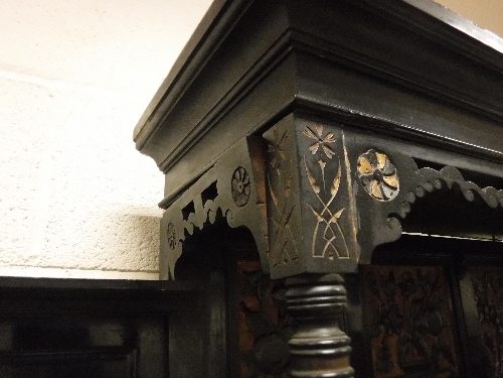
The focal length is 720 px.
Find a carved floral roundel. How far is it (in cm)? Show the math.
Location: (378, 175)
Opposite edges: (365, 152), (391, 199)
Apparent size = √((391 - 365)² + (199 - 152)²) = 54 px
Physical size ≈ 5.1 cm
Distance = focal length · physical size / apparent size = 720 · 5.1 / 54 = 68.0 cm
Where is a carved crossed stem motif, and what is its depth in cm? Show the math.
Location: (322, 197)
Opposite edges: (318, 125), (331, 259)
Apparent size = √((331 - 318)² + (259 - 125)²) = 135 px
Physical size ≈ 11.9 cm
Distance = focal length · physical size / apparent size = 720 · 11.9 / 135 = 63.5 cm
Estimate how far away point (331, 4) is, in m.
0.66
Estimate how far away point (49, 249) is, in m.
0.99
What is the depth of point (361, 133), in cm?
68.8
